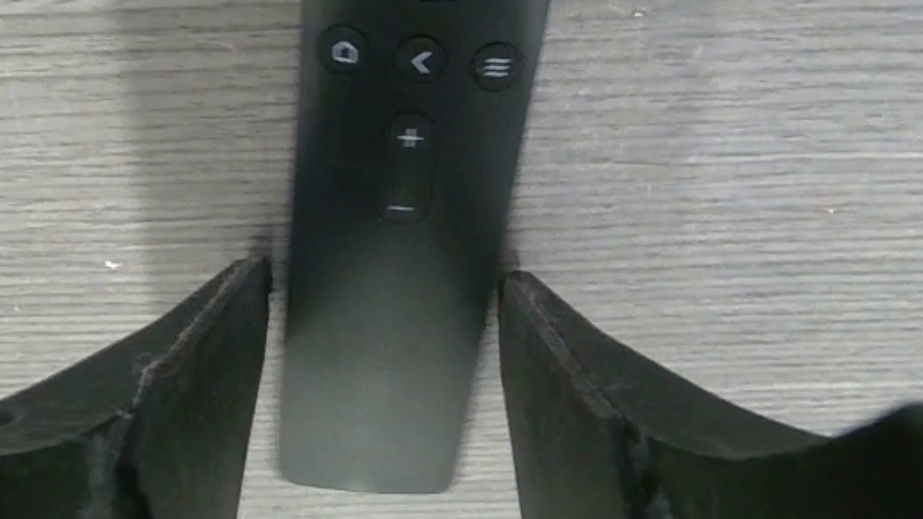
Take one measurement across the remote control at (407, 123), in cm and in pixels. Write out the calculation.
True size ≈ 3.7 cm
Opposite edges: (297, 116), (524, 131)
Size in the image = sqrt((524 - 297)^2 + (131 - 116)^2) = 227 px
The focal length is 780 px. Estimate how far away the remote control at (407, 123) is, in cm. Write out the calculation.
Distance = focal length * true size / size in the image = 780 * 3.7 / 227 = 12.7 cm
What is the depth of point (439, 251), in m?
0.14
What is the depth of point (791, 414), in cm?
16.9
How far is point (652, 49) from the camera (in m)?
0.14
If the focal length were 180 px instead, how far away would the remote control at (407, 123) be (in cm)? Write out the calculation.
Distance = focal length * true size / size in the image = 180 * 3.7 / 227 = 2.9 cm
